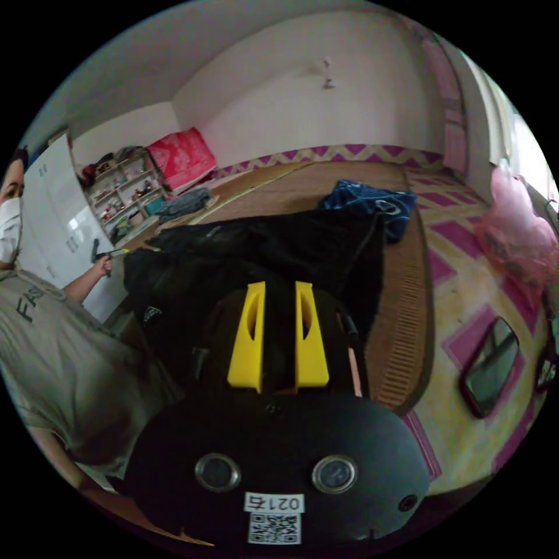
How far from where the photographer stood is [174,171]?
222.0cm

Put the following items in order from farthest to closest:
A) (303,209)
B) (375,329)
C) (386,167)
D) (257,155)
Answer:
1. (257,155)
2. (386,167)
3. (303,209)
4. (375,329)

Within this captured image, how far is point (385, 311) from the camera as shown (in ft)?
0.854

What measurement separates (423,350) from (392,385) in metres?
0.080

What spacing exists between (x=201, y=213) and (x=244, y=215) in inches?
16.26

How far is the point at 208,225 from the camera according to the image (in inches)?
29.88

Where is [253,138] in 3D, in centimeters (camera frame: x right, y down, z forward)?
(-44.5, -227.3, 199.9)

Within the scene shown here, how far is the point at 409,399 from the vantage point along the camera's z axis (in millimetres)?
151

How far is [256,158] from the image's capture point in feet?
7.333

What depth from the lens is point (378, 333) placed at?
0.238 metres

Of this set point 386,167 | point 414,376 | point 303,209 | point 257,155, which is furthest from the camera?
point 257,155

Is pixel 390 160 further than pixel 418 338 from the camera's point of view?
Yes

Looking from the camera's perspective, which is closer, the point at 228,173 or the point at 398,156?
the point at 398,156

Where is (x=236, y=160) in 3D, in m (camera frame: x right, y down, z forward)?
(-0.808, -2.194, 2.423)

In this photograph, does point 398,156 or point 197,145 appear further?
point 197,145

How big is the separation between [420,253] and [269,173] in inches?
69.59

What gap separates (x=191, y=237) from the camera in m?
0.685

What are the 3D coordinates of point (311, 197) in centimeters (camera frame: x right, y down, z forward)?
(15.6, -44.2, 78.4)

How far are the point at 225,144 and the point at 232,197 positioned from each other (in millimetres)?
2243

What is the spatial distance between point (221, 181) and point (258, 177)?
3.646 ft

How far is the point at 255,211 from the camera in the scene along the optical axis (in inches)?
31.27

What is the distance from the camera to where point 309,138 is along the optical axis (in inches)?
65.52

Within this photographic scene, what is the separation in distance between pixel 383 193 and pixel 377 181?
1.852ft
